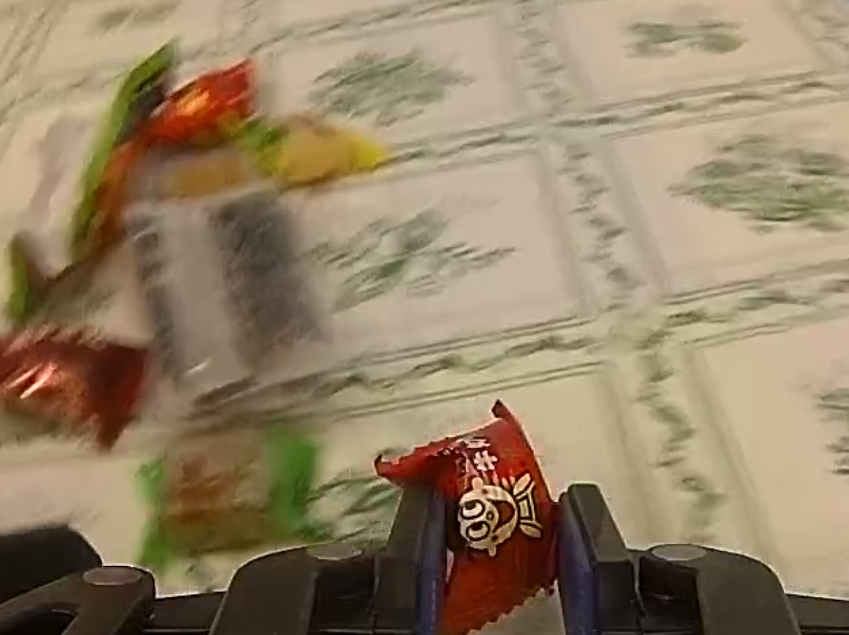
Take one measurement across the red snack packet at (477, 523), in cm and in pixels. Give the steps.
Real size ≈ 2.6 cm
Edges: (442, 440), (514, 609)
Size in pixels = √((514 - 442)² + (609 - 440)²) = 184 px
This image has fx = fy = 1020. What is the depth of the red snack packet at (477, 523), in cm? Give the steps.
Depth = focal length · real size / size in pixels = 1020 · 2.6 / 184 = 14.4 cm
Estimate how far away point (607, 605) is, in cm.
9.7
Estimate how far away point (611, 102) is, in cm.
31.1
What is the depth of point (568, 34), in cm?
34.5
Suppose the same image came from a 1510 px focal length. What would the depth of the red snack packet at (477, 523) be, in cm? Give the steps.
Depth = focal length · real size / size in pixels = 1510 · 2.6 / 184 = 21.3 cm
